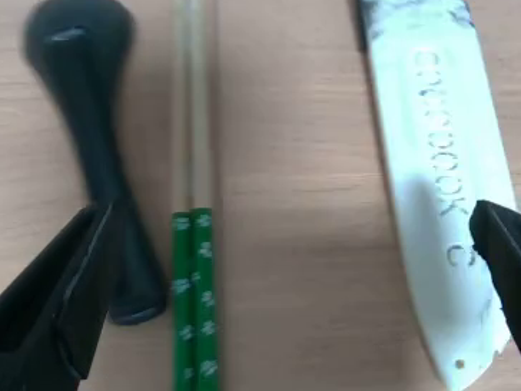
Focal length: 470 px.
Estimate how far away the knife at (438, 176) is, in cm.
17.2
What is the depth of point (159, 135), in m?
0.189
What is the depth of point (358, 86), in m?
0.197
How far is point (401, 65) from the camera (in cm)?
18.8
